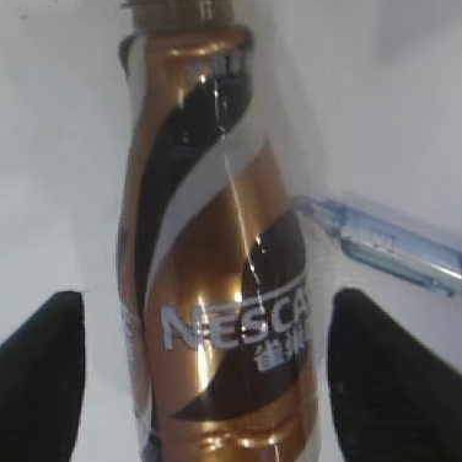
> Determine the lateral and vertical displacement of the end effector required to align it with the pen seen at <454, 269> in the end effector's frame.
Move the gripper 8.2 centimetres right and 2.9 centimetres down.
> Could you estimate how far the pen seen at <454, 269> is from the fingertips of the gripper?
It measures 11.5 centimetres.
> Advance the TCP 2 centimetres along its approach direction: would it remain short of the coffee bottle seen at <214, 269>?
yes
